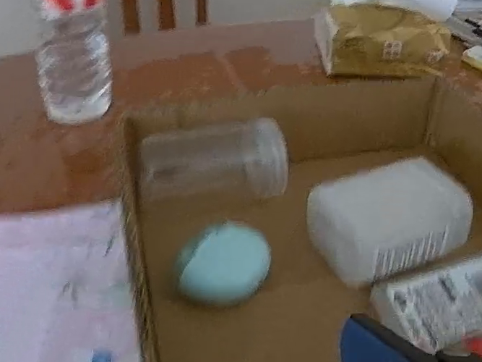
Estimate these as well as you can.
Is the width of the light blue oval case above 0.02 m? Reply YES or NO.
YES
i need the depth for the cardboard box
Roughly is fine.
It's 0.35 m away.
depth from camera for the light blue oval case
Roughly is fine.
That's 0.29 m.
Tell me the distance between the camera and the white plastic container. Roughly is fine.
It's 0.28 m away.
